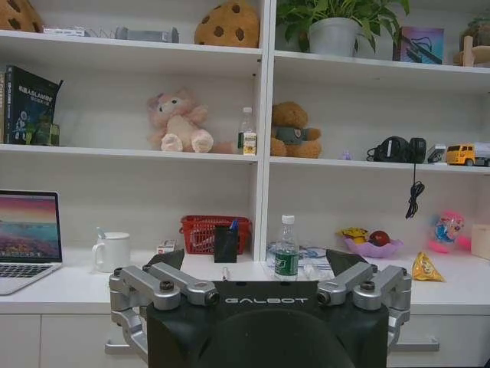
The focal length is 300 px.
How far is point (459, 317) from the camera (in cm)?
68.8
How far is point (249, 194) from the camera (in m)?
1.182
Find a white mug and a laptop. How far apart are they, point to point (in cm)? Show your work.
White mug: at (115, 251), depth ≈ 80.4 cm
Laptop: at (27, 238), depth ≈ 80.9 cm
Gap in the image plane ≈ 24.7 cm
Depth gap = 80.9 - 80.4 = 0.5 cm
Distance = √(gap in the image plane² + depth gap²) = √(24.7² + 0.5²) = 24.7 cm
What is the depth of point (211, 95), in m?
1.186
